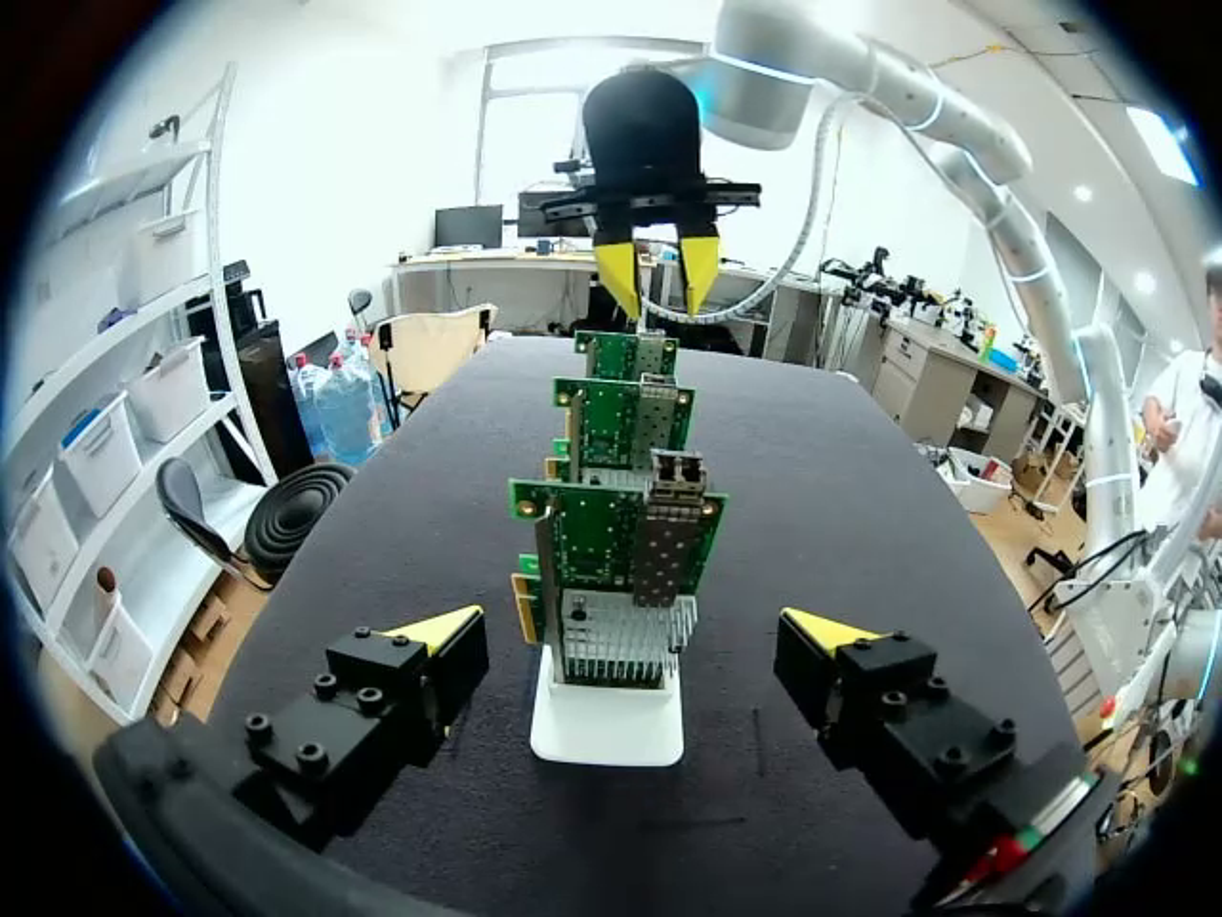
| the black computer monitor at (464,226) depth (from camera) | 98.8 inches |
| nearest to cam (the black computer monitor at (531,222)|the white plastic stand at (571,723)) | the white plastic stand |
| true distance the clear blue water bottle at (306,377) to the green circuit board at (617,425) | 75.3 inches |
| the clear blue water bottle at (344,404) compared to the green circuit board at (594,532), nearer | the green circuit board |
